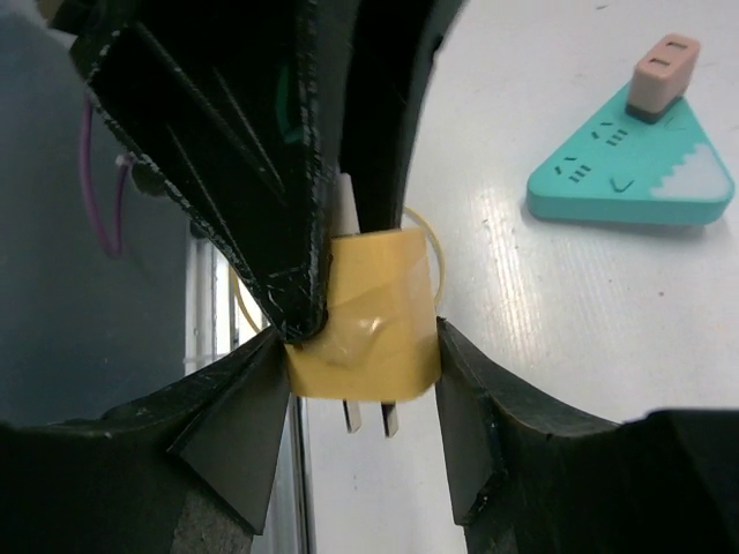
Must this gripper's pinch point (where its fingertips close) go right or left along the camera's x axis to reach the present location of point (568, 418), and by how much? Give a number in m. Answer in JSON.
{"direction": "right", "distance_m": 0.035}

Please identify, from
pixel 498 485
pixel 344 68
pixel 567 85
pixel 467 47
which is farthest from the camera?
pixel 467 47

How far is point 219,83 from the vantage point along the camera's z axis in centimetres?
10.2

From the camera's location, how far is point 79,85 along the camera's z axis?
500mm

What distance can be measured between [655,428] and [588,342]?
0.333 metres

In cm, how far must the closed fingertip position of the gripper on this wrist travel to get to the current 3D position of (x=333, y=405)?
22.3

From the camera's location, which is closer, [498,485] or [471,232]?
[498,485]

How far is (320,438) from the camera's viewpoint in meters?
0.348

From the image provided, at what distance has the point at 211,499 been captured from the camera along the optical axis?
0.079 metres

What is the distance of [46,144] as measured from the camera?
48.2 cm

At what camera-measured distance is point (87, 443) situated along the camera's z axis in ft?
0.153

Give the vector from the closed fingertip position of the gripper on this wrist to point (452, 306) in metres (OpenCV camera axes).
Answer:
(0.063, 0.007, 0.211)

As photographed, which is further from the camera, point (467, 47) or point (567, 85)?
point (467, 47)

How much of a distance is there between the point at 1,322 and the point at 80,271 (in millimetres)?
87

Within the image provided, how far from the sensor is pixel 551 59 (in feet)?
1.357

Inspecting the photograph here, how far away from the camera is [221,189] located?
108mm

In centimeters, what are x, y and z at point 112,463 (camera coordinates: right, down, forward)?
(-3.0, 2.1, 5.1)

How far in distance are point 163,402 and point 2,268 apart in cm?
49.2

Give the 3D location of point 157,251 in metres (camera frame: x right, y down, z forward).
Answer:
(-0.206, -0.022, 0.419)

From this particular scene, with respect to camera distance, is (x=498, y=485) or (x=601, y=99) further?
(x=601, y=99)

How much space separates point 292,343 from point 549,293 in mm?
278

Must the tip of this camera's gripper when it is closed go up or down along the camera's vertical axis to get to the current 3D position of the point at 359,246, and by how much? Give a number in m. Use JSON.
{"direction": "up", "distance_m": 0.025}

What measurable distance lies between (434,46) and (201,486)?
12.3 cm

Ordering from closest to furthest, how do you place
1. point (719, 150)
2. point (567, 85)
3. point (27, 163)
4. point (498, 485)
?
point (498, 485) → point (719, 150) → point (567, 85) → point (27, 163)

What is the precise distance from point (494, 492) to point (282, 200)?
0.246ft

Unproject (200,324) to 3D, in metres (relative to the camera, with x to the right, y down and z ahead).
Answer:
(-0.154, 0.043, 0.390)

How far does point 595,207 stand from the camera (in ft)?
1.105
